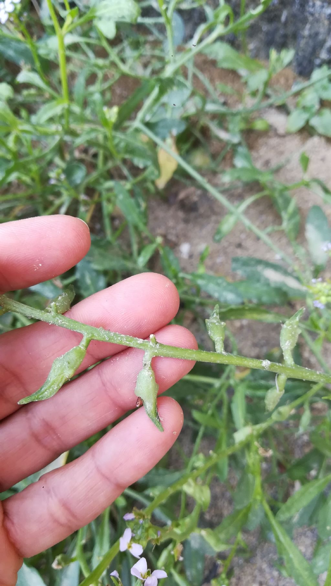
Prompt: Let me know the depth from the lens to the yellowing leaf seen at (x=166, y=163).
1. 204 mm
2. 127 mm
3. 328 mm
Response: 3

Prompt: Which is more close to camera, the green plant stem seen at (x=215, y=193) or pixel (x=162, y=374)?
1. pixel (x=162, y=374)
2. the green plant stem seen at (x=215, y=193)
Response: 1

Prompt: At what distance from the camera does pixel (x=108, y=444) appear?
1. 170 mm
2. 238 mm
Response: 2

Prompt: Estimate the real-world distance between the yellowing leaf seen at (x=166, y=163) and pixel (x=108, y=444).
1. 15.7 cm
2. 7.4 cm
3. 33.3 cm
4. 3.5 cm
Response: 1

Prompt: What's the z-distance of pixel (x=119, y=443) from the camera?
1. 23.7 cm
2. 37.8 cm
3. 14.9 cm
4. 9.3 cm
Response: 1

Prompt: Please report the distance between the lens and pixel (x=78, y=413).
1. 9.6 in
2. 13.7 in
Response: 1

